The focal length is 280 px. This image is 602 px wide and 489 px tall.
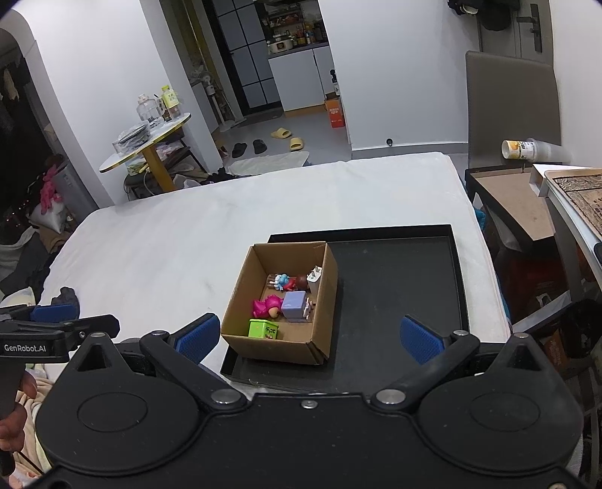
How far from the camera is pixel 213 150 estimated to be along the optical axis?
2045 millimetres

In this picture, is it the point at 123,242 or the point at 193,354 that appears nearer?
the point at 193,354

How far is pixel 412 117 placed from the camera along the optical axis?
1507mm

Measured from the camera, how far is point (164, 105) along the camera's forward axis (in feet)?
3.65

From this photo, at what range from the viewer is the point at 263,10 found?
7.149ft

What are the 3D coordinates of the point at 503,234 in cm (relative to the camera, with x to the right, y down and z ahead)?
(43.7, -3.5, 52.5)

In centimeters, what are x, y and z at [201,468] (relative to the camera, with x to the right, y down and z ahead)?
(-1.9, 3.8, 3.5)

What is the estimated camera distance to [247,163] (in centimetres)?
208.8

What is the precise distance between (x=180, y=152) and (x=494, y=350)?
1.93 metres

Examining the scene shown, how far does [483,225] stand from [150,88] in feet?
6.71

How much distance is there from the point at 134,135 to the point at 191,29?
255.8cm

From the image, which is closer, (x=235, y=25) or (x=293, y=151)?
(x=293, y=151)

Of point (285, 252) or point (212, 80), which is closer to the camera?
point (285, 252)

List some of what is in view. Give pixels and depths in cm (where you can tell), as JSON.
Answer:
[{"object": "cardboard sheet", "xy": [508, 195], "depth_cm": 60.3}, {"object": "purple block", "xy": [294, 303], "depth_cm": 46.7}, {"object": "white charger", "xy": [313, 277]}, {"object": "green box", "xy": [263, 328], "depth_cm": 43.7}, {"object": "black tray", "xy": [394, 278], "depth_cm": 50.3}, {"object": "brown cardboard box", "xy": [323, 301], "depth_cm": 42.6}]

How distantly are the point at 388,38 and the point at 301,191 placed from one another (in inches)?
44.97

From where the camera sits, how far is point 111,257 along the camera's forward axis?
2.767 ft

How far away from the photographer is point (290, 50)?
221.0 centimetres

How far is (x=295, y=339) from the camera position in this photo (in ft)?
1.50
